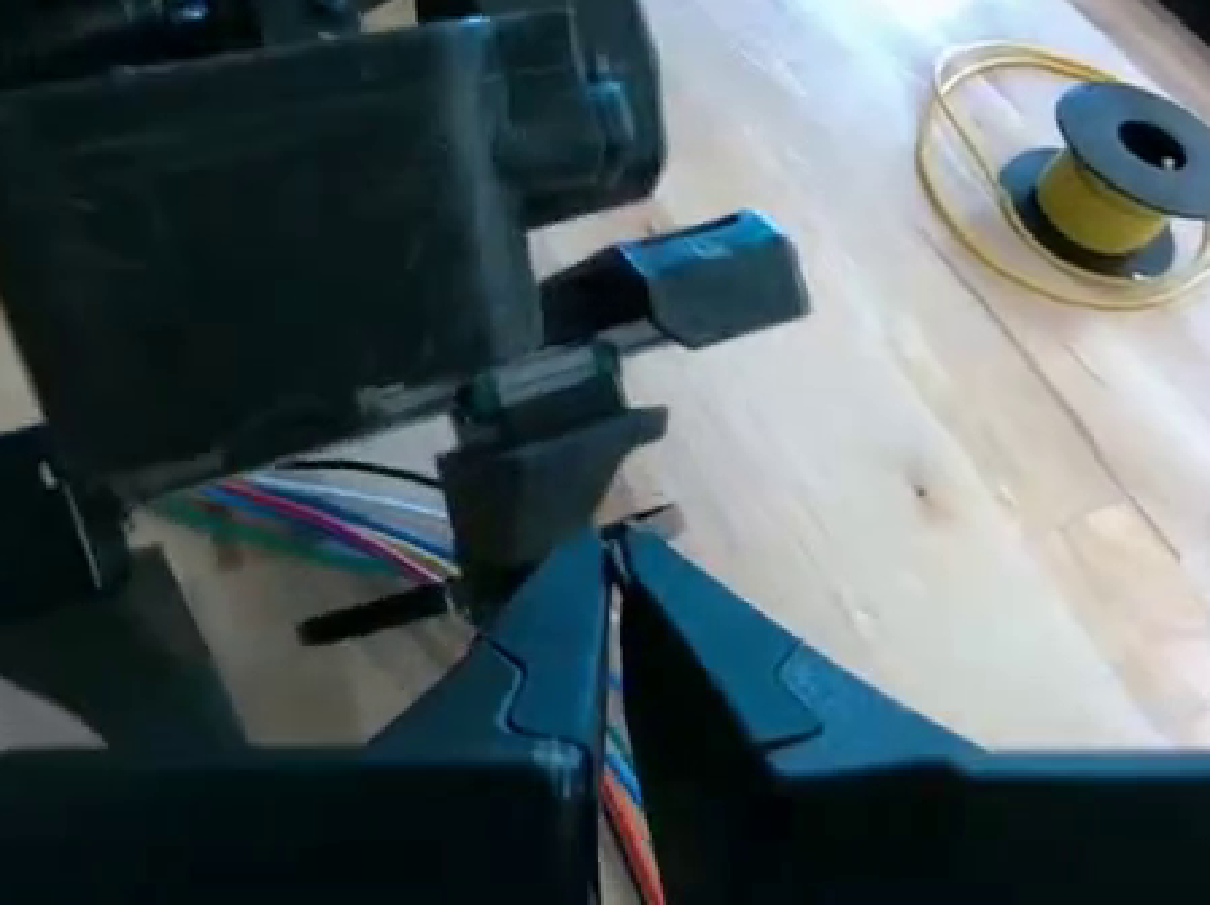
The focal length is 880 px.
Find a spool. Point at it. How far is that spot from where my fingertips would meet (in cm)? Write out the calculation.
Where the fingertips would meet: at (617, 572), depth ~ 10.9 cm
Spool: at (1146, 168), depth ~ 28.3 cm
Ahead = object depth - fingertip depth = 28.3 - 10.9 = 17.4 cm
Right of the fingertips ~ 19.1 cm
Down from the fingertips ~ -10.2 cm
Total distance = sqrt(ahead**2 + right**2 + down**2) = sqrt(17.4**2 + 19.1**2 + (-10.2)**2) = 27.8 cm
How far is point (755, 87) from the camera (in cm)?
32.9
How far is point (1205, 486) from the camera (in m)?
0.260
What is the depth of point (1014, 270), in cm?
29.7
